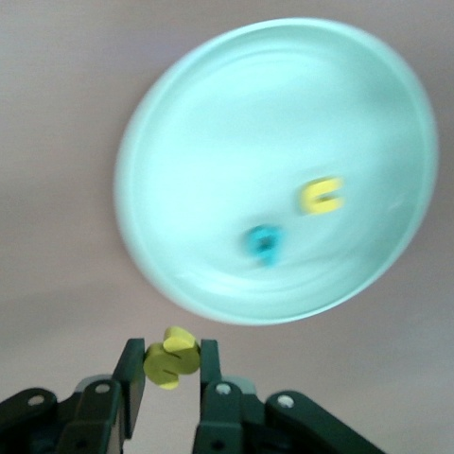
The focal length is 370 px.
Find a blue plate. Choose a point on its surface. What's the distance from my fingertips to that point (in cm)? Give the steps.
Where the fingertips would meet: at (173, 361), depth ~ 16.4 cm
Blue plate: at (276, 165), depth ~ 24.6 cm
Forward = object depth - fingertip depth = 24.6 - 16.4 = 8.2 cm
Right of the fingertips ~ 6.4 cm
Down from the fingertips ~ -10.2 cm
Total distance = sqrt(forward**2 + right**2 + down**2) = sqrt(8.2**2 + 6.4**2 + (-10.2)**2) = 14.6 cm
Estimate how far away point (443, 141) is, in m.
0.25
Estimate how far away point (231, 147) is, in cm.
23.8
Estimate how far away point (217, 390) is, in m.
0.12
